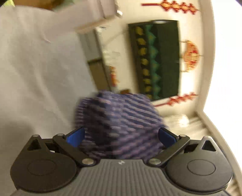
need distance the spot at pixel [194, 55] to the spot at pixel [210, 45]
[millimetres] Roughly 400 mm
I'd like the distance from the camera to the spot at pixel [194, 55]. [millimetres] Roughly 1619 mm
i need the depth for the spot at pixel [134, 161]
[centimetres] Roughly 6.1 cm
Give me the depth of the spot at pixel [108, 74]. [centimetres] Roughly 148.9 cm
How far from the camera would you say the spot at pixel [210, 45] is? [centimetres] Roughly 133.4 cm
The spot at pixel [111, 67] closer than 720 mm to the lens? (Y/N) N
